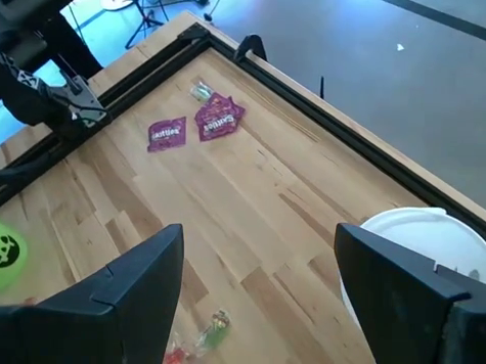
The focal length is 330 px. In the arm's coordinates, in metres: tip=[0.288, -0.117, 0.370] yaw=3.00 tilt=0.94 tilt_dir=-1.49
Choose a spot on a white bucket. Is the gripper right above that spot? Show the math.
White bucket: pixel (423, 229)
Going straight down, the gripper lands at: (326, 345)
Offset right in the picture ≈ 0.120 m
Offset up in the picture ≈ 0.101 m
Picture right, in the arm's axes = (cos(yaw), sin(yaw)) = (cos(3.00), sin(3.00)) = (-0.990, 0.141)
Picture up, in the arm's axes = (-sin(yaw), cos(yaw)) = (-0.141, -0.990)
Move = offset right · picture right + offset up · picture up = 0.120 · (-0.990, 0.141) + 0.101 · (-0.141, -0.990) = (-0.133, -0.083) m
Goal = tip + move = (0.288, -0.117) + (-0.133, -0.083) = (0.155, -0.200) m
Length of the move = √((-0.133)² + (-0.083)²) = 0.157 m
Lined up (within 0.02 m)? 0.157 ≥ 0.02, so no
